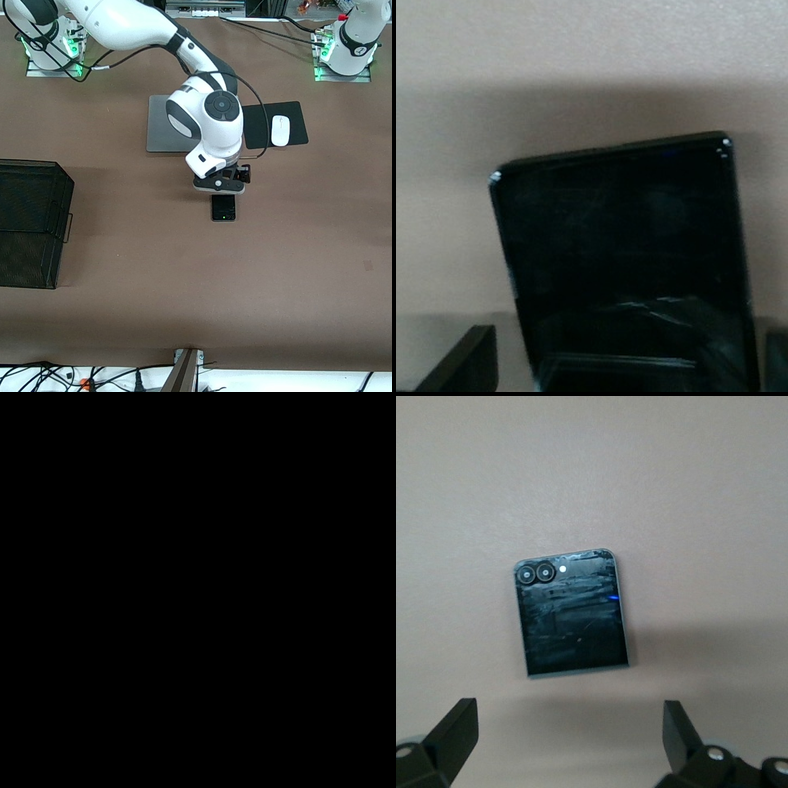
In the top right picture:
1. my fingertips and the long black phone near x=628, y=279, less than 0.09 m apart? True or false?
True
